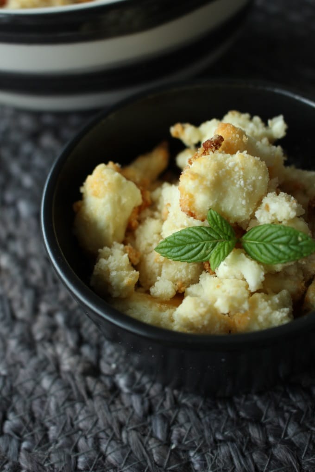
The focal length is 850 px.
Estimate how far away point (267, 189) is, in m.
0.29
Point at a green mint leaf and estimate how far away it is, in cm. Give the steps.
Location: (200, 241)
Endpoints: (158, 252), (234, 233)
Size in the image = √((234 - 158)² + (252 - 233)²) = 78 px
True size ≈ 2.6 cm
Depth = focal length · true size / size in the image = 850 · 2.6 / 78 = 28.3 cm
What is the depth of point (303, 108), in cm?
32.1
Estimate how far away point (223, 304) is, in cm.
26.7
